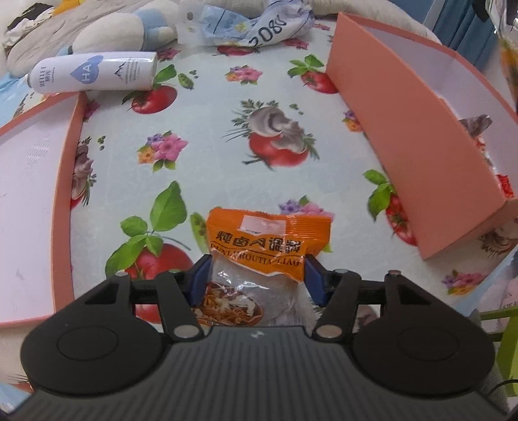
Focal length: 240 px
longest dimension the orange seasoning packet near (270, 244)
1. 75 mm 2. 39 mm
1
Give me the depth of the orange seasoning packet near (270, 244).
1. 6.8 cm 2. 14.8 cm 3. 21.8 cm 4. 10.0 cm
2
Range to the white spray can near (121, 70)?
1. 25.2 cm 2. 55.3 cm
1
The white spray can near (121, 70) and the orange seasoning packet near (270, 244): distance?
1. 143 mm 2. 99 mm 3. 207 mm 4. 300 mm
4
